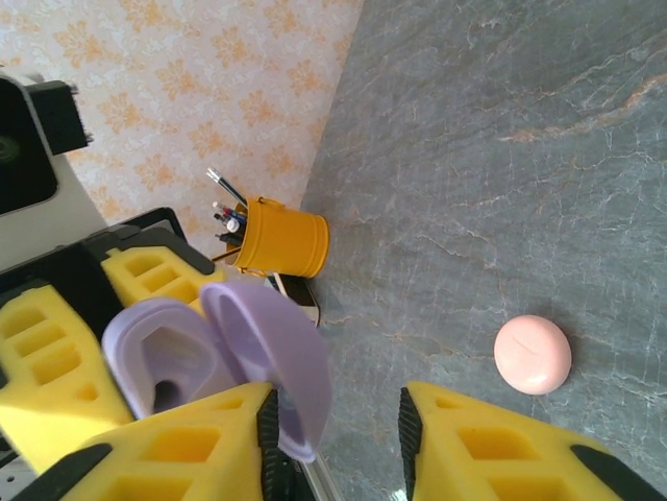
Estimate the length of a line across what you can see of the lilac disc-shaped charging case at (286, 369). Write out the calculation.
True size ≈ 4.0 cm
Endpoints: (235, 282), (323, 430)
Size in the image = √((323 − 235)² + (430 − 282)²) = 172 px
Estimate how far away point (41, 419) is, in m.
0.090
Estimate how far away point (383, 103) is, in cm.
49.8
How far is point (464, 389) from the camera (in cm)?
31.7
